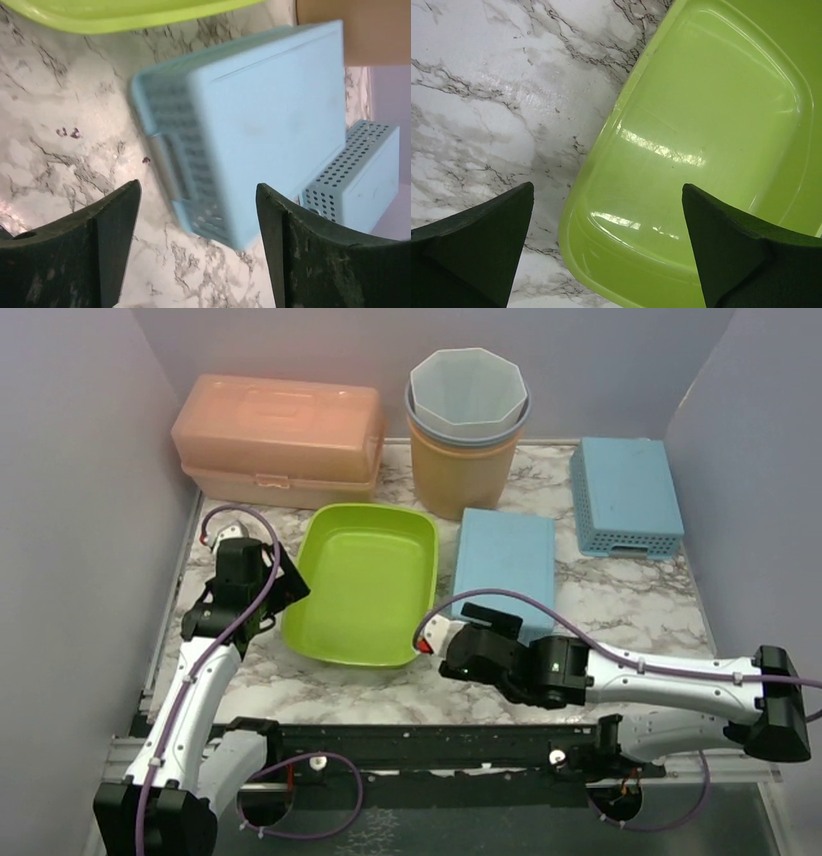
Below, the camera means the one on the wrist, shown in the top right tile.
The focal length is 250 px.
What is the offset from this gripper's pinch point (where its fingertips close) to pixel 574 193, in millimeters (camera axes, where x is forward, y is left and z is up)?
(60, 30, -11)

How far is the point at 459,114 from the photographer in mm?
239

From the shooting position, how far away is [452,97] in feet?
0.773

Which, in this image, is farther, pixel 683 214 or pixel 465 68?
pixel 683 214

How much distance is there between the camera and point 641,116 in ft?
0.957

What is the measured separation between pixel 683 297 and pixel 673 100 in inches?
9.13

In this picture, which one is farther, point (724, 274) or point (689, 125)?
point (689, 125)

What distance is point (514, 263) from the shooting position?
0.121 metres

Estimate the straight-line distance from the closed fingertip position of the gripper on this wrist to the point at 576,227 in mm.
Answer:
124

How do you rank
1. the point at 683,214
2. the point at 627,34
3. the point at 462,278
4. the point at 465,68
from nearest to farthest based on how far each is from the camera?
the point at 462,278
the point at 465,68
the point at 627,34
the point at 683,214

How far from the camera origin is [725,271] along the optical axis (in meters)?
0.090

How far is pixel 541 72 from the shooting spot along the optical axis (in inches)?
10.06

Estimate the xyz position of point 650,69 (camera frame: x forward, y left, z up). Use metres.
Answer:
(0.288, -0.037, 0.100)

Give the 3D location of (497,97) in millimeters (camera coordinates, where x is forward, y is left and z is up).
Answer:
(247, 119, 59)

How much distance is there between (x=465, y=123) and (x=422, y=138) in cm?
3.9

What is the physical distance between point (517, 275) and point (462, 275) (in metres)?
0.220

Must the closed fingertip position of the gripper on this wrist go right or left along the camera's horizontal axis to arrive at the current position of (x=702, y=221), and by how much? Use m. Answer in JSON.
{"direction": "right", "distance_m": 0.045}

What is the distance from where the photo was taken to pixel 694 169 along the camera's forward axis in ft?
1.052

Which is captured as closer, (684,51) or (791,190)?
(684,51)

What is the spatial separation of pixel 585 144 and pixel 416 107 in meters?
0.159

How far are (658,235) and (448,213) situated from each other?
233 mm

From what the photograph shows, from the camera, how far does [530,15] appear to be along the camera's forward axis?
0.809ft

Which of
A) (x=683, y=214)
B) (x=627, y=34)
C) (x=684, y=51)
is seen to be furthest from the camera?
(x=683, y=214)

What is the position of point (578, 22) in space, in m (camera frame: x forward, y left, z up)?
(0.260, 0.041, 0.141)

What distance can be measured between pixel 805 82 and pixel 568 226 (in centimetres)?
35.9

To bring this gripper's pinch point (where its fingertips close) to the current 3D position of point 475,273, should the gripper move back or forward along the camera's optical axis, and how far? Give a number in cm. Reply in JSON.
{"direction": "back", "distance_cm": 6.1}

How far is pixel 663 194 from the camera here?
1.023 feet
